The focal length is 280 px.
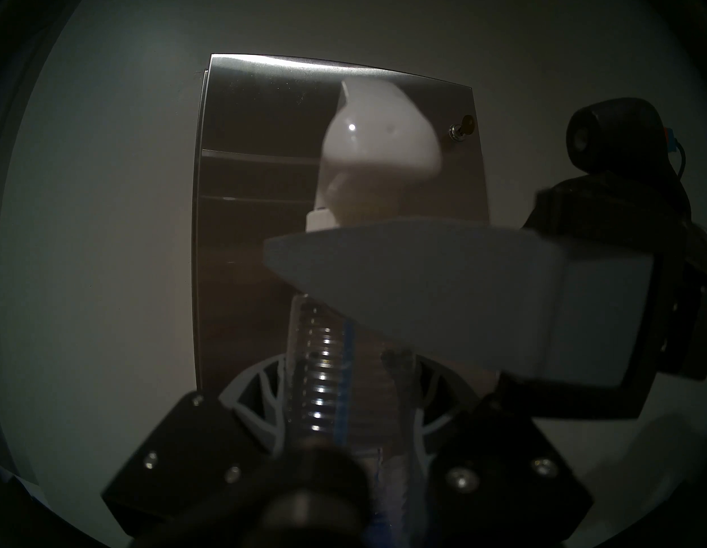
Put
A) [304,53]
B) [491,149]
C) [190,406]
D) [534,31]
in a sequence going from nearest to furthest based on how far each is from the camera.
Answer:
[190,406] → [304,53] → [491,149] → [534,31]

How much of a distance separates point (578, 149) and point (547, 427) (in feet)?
1.527

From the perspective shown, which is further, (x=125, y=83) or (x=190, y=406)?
(x=125, y=83)

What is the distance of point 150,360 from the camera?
0.257m

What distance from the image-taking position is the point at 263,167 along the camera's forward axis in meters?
0.247

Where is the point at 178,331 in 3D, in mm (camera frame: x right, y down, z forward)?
(-181, 59, 266)

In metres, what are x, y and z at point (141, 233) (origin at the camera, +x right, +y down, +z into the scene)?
(-0.222, -0.043, 0.261)

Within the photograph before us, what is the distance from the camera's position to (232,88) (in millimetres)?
241

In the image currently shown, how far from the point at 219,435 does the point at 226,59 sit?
0.327m

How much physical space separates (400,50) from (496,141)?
0.193 m

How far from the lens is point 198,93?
0.919 ft

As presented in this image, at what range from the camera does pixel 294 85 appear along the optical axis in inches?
10.12

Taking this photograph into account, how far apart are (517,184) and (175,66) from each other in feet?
1.608

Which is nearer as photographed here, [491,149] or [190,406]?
[190,406]

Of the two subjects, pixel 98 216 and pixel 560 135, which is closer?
pixel 98 216

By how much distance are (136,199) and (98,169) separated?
6.5 centimetres

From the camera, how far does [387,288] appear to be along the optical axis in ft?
0.172

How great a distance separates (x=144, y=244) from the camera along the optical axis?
262mm

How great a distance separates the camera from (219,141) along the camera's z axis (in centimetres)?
23.7

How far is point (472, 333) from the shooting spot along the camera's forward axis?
46mm

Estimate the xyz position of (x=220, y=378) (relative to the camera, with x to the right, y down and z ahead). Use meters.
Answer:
(-0.116, 0.092, 0.228)

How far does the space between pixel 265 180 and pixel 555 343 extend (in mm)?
254

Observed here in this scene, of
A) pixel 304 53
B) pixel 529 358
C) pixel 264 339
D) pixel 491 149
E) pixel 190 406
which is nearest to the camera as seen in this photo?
pixel 529 358
